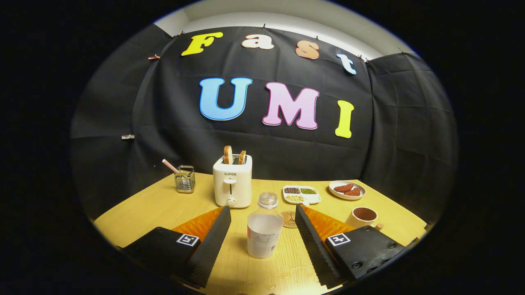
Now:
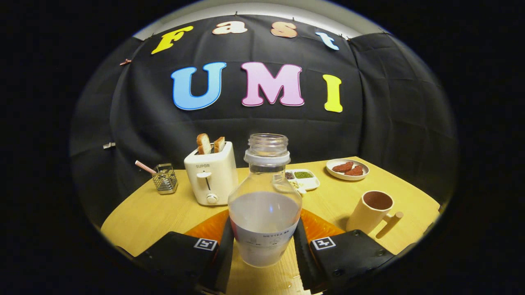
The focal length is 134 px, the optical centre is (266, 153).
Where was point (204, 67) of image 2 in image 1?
[232, 80]
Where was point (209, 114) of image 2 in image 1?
[231, 126]
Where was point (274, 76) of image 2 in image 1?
[293, 99]
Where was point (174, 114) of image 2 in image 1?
[198, 120]
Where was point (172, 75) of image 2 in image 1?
[201, 83]
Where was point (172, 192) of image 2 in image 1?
[190, 192]
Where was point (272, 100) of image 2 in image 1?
[289, 122]
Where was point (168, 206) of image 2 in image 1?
[186, 203]
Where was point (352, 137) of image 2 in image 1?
[357, 162]
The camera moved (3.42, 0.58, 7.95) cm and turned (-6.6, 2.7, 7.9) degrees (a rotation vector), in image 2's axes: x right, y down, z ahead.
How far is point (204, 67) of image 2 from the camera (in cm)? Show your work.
Match in image 1: (232, 80)
Lens distortion: too large to triangulate
Estimated depth ≈ 52.8 cm
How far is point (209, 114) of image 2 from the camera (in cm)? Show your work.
Match in image 1: (231, 126)
Lens distortion: too large to triangulate
Estimated depth ≈ 60.7 cm
